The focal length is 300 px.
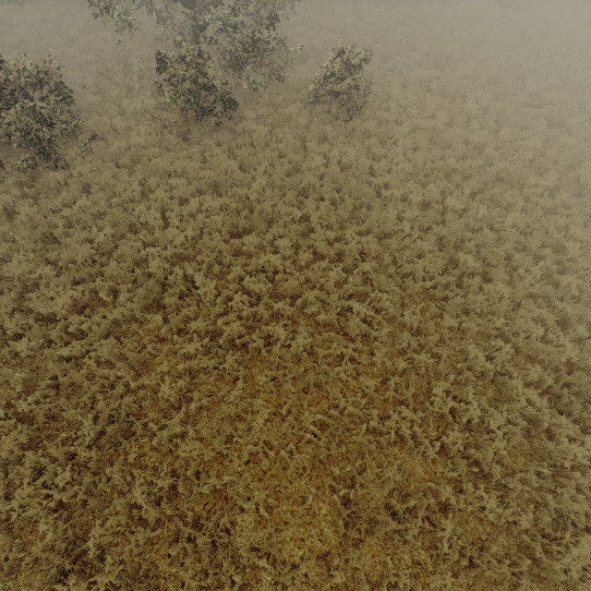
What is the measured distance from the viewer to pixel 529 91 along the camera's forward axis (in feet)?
46.3

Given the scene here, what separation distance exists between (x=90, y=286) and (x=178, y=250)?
2.41 meters

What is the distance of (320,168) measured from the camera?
34.7ft

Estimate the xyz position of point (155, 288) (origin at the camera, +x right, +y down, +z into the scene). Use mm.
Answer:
(-3601, -178, 7605)

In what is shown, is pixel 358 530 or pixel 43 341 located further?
pixel 43 341

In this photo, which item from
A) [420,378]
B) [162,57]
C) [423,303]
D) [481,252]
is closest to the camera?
[420,378]

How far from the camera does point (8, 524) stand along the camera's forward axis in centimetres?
536

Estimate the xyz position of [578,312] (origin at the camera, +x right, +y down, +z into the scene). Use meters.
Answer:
(7.17, 0.43, 7.48)

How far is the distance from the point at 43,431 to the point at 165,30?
18.2 meters

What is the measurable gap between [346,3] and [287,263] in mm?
23078

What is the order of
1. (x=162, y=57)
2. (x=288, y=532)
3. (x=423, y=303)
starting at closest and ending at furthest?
(x=288, y=532), (x=423, y=303), (x=162, y=57)

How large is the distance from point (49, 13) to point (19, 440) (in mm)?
24796

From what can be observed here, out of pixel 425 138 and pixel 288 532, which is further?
pixel 425 138

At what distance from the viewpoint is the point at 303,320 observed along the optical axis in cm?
776

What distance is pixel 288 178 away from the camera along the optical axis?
1030 centimetres

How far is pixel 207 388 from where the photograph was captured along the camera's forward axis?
21.6ft

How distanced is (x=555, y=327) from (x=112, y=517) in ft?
35.6

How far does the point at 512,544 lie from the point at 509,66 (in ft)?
68.8

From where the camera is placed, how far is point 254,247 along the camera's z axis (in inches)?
350

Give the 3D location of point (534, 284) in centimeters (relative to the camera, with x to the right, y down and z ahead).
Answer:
(666, -30, 825)

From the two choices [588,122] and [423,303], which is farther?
[588,122]

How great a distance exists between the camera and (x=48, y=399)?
19.9 ft

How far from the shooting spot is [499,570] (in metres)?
4.77
